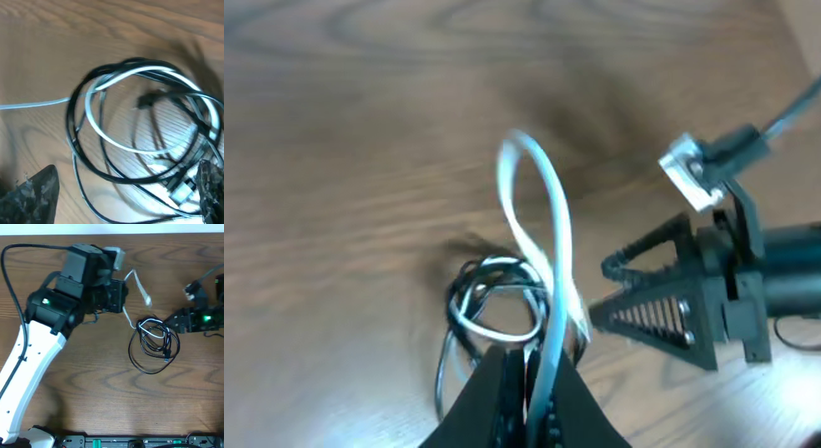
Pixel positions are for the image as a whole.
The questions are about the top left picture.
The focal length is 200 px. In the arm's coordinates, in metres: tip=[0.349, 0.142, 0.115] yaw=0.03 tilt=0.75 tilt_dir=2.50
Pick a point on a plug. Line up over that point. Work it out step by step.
Plug: at (180, 189)
Spot straight below the gripper: (197, 149)
Offset right in the picture ≈ -0.017 m
Offset up in the picture ≈ -0.043 m
Picture right, in the arm's axes = (cos(yaw), sin(yaw)) = (cos(0.03), sin(0.03)) = (1.000, 0.030)
Picture up, in the arm's axes = (-sin(yaw), cos(yaw)) = (-0.030, 1.000)
Move = offset right × picture right + offset up × picture up = -0.017 × (1.000, 0.030) + (-0.043) × (-0.030, 1.000) = (-0.016, -0.044) m
Target = tip + move = (0.349, 0.142) + (-0.016, -0.044) = (0.333, 0.098) m
Length of the move = √((-0.016)² + (-0.044)²) = 0.047 m
Already lined up (within 0.02 m)? 0.047 ≥ 0.02, so no
